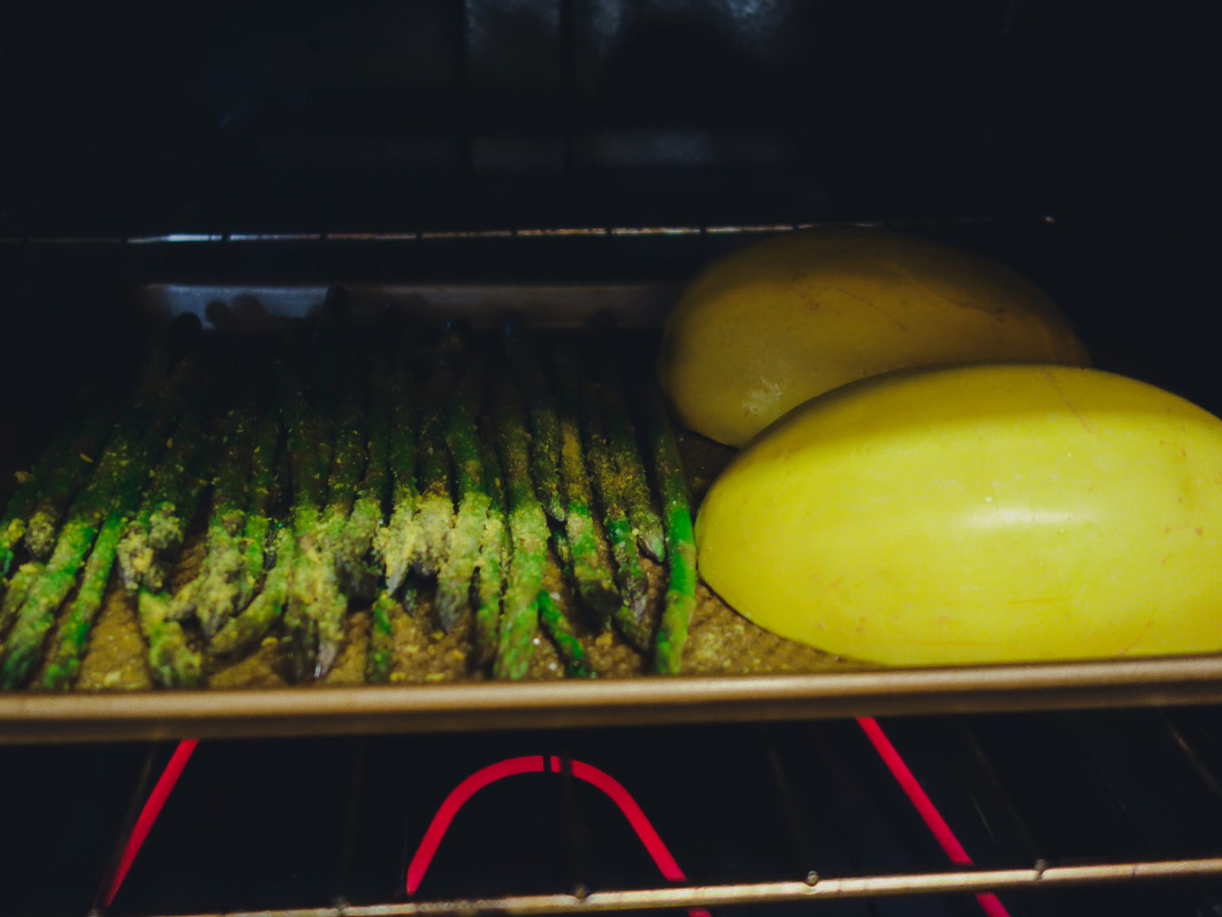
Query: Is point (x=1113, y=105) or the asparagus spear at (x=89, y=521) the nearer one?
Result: The asparagus spear at (x=89, y=521).
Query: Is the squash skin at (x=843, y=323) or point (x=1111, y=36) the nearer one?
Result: The squash skin at (x=843, y=323).
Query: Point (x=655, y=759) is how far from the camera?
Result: 41.8 cm.
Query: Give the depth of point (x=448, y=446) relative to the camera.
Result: 42.9 cm.
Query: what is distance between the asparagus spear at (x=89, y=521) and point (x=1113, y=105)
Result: 52.2 cm.
